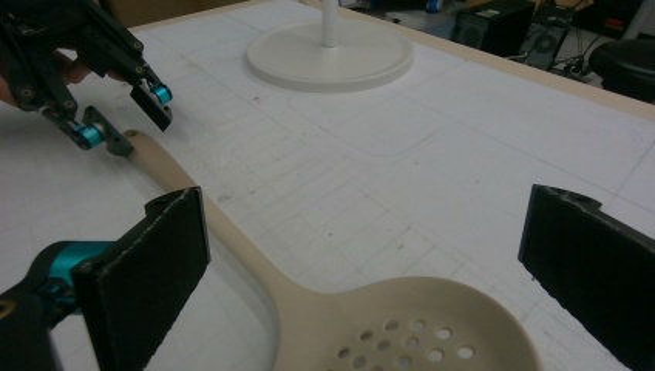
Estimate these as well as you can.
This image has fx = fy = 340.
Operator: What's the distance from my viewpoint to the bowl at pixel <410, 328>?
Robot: 167mm
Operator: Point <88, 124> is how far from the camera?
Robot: 243mm
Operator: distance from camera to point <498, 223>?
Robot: 221mm
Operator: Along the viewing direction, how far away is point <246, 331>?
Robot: 172mm
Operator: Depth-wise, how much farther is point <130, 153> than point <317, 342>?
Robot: 105mm
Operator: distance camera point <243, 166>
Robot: 269mm
